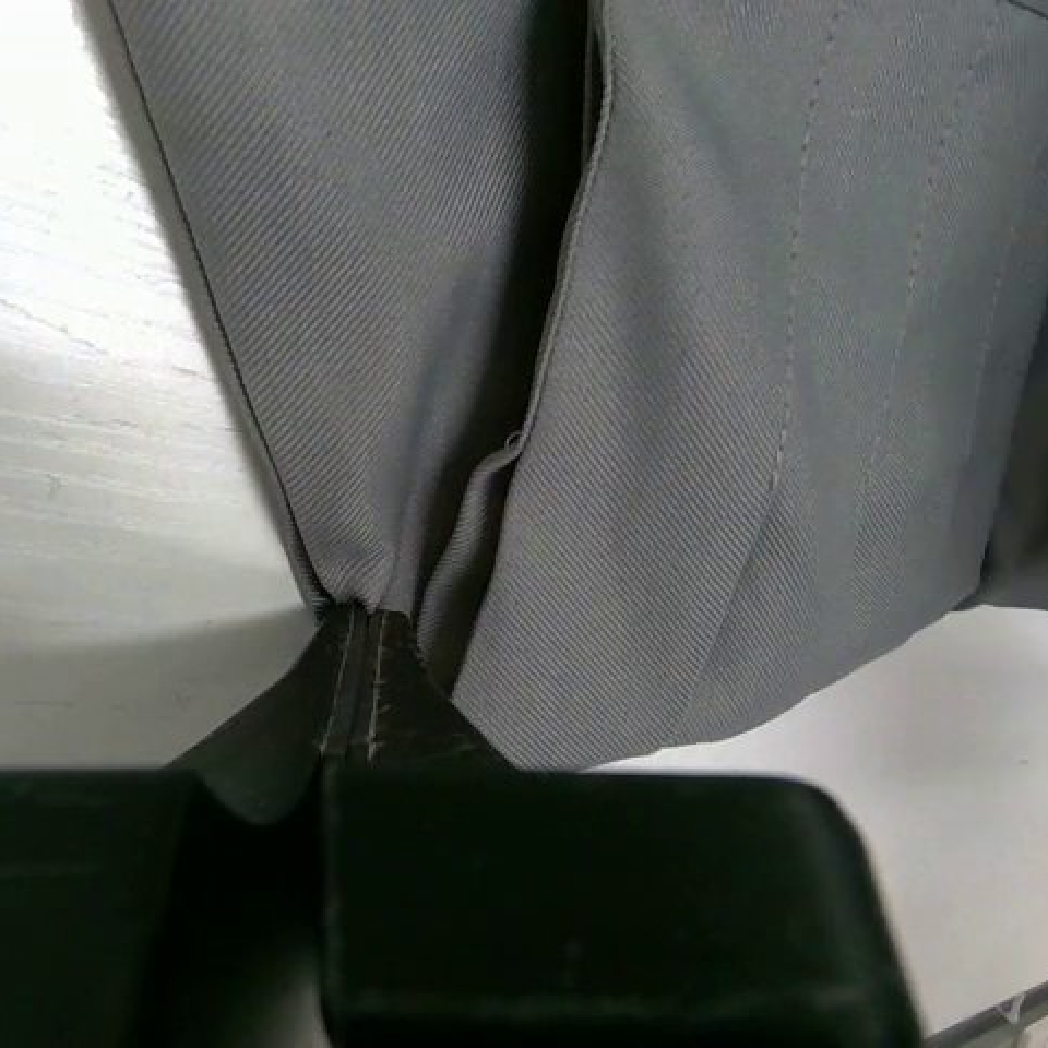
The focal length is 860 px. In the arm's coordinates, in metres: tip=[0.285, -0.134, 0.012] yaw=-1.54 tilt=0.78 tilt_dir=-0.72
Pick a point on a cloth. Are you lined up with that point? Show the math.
Cloth: at (680, 372)
Spot straight below the gripper: (365, 625)
Offset right in the picture ≈ 0.057 m
Offset up in the picture ≈ 0.041 m
Picture right, in the arm's axes = (cos(yaw), sin(yaw)) = (cos(-1.54), sin(-1.54)) = (0.031, -1.000)
Picture up, in the arm's axes = (-sin(yaw), cos(yaw)) = (1.000, 0.031)
Move = offset right × picture right + offset up × picture up = 0.057 × (0.031, -1.000) + 0.041 × (1.000, 0.031) = (0.043, -0.056) m
New position = tip + move = (0.285, -0.134) + (0.043, -0.056) = (0.328, -0.190) m
Length of the move = √(0.043² + (-0.056)²) = 0.071 m
Lined up (within 0.02 m)? 0.071 ≥ 0.02, so no
